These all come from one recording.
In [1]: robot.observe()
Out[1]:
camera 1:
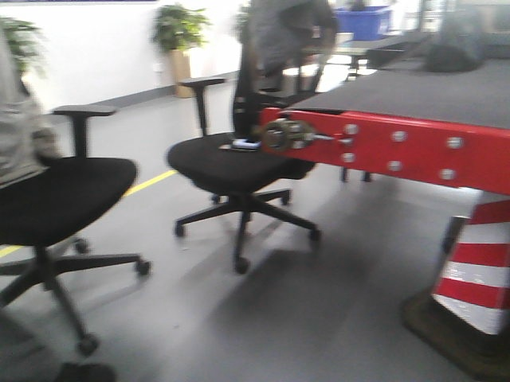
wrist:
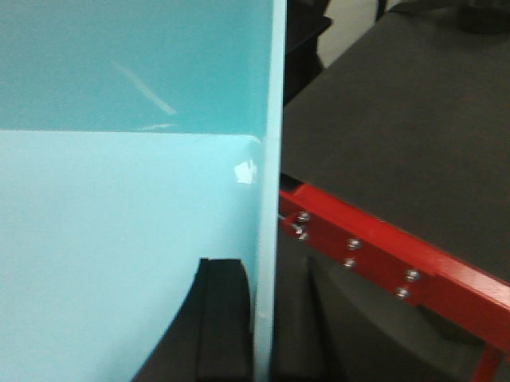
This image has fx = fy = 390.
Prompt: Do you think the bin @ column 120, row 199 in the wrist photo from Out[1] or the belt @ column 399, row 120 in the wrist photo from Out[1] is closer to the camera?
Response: The bin is the nearer one.

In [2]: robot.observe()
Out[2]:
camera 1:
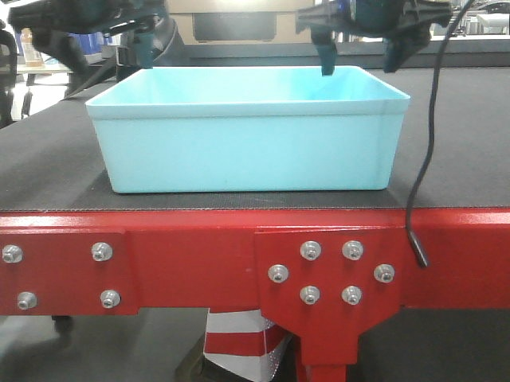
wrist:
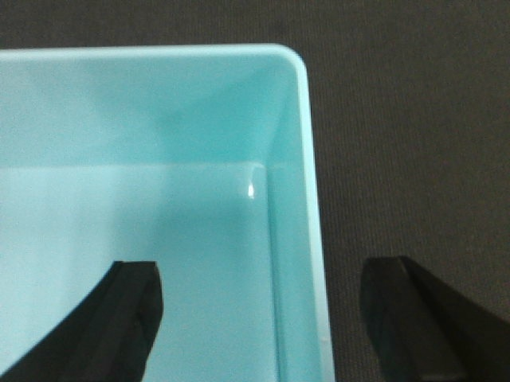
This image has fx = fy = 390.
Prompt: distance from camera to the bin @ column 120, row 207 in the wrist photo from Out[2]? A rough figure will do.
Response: 242 mm or so.

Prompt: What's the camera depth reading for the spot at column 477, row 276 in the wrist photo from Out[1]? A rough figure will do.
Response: Close to 446 mm.

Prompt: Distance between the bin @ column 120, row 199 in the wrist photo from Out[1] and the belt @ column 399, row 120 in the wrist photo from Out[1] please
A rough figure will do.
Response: Roughly 591 mm in a straight line.

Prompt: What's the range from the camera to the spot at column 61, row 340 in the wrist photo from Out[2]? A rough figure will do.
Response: It's roughly 78 mm from the lens.

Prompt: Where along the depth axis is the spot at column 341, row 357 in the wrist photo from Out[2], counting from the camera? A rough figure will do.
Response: That's 221 mm.

